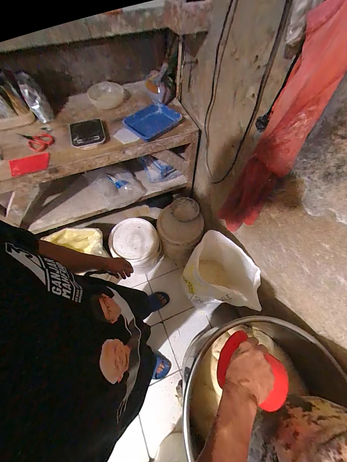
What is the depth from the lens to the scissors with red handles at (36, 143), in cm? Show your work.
Edge pixels: (17, 134), (54, 141)
Physical size across the view ≈ 16.4 cm
Apparent size = √((54 − 17)² + (141 − 134)²) = 38 px
Focal length ≈ 190 px
Distance = focal length × physical size ÷ apparent size = 190 × 16.4 ÷ 38 = 82.0 cm
